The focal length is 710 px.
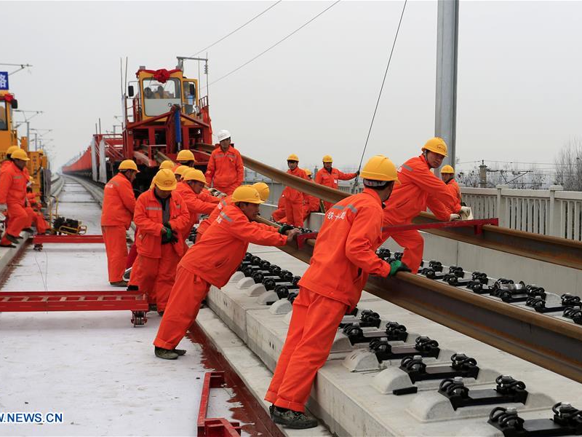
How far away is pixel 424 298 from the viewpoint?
4.63 m

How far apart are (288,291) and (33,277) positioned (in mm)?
5350

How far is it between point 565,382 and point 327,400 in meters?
1.52

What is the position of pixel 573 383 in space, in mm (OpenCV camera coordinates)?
(1799, 1049, 4532)

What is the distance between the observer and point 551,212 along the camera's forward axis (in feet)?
29.9

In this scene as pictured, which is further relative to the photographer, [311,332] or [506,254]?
[506,254]

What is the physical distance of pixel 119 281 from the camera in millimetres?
9853

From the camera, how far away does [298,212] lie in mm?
15459

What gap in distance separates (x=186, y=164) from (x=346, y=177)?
455 centimetres

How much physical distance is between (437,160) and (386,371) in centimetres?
378

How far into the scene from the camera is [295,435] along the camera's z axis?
4404 millimetres

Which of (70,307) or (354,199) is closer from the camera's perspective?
(354,199)

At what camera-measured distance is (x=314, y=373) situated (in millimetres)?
4500

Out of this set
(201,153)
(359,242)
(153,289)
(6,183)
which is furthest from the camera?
(201,153)

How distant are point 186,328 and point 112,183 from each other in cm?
375

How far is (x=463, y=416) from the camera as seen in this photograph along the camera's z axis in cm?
384

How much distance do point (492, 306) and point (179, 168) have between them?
7567 millimetres

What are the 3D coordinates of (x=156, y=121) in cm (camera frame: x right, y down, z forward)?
(-352, -253, 1836)

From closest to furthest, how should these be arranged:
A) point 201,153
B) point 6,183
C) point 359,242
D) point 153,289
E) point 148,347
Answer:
1. point 359,242
2. point 148,347
3. point 153,289
4. point 6,183
5. point 201,153

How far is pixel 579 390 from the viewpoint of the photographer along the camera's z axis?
440 cm

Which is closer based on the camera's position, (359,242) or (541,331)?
(541,331)

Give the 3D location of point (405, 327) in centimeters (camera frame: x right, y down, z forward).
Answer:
(93, 88, 575)

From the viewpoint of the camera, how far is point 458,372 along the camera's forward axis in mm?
4443
